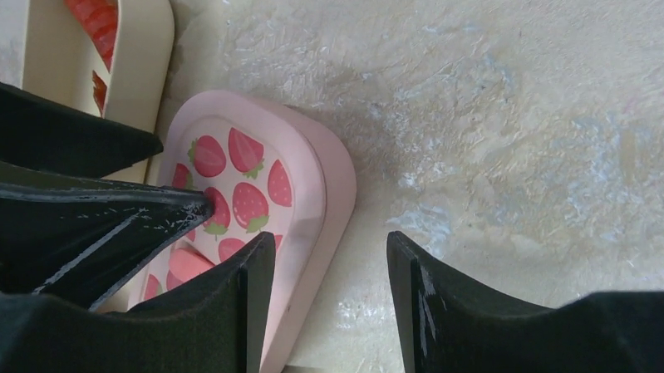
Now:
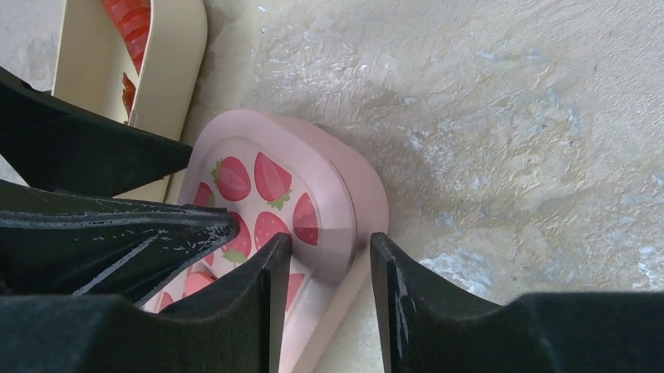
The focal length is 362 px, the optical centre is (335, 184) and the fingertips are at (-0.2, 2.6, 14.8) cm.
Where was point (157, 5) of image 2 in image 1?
[124, 2]
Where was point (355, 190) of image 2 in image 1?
[324, 157]
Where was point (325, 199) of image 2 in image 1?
[296, 165]
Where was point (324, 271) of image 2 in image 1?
[299, 231]
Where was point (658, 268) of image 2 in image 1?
[583, 200]
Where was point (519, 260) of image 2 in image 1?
[472, 208]
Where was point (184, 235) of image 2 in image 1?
[163, 214]
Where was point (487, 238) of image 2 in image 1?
[443, 191]
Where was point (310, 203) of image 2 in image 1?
[282, 169]
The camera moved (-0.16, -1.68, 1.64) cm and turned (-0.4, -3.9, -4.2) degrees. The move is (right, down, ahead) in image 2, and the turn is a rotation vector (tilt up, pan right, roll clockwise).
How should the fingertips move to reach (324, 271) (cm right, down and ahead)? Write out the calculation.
In image 1: (299, 231)
Lens distortion: small
Without the rotation = (299, 231) rotated by (0.4, 3.9, 4.2) degrees = (321, 226)
Disparity in y = 226 - 271 = -45 px
Pixels from centre = 226 - 184 = 42 px
Depth = (focal length × move down - pixels from centre × move ahead) / disparity = (362 × (-1.68) - 42 × 1.64) / (-45) = (-608.16 - 68.88) / (-45) = -677.04 / (-45) = 15.0 cm
Right of the camera = (x - centre x) × depth / focal length = (324 - 335) × 15.0 / 362 = -0.5 cm
Down from the camera = (y - centre y) × depth / focal length = (271 - 184) × 15.0 / 362 = 3.6 cm
From the fingertips = (right, down, depth) - fingertips = (-0.5, 3.6, 15.0) - (-0.2, 2.6, 14.8) = (-0.3, 1.0, 0.2) cm
Would the fingertips close on that exact spot? yes
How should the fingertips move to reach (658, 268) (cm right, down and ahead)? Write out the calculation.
In image 1: (583, 200)
Lens distortion: small
Without the rotation = (583, 200) rotated by (0.4, 3.9, 4.2) degrees = (619, 218)
Disparity in y = 218 - 268 = -50 px
Pixels from centre = 218 - 184 = 34 px
Depth = (focal length × move down - pixels from centre × move ahead) / disparity = (362 × (-1.68) - 34 × 1.64) / (-50) = (-608.16 - 55.76) / (-50) = -663.92 / (-50) = 13.3 cm
Right of the camera ≈ 12.1 cm
Down from the camera ≈ 3.1 cm
From the fingertips = (right, down, depth) - fingertips = (12.1, 3.1, 13.3) - (-0.2, 2.6, 14.8) = (12.3, 0.5, -1.5) cm
Would the fingertips close on that exact spot? no
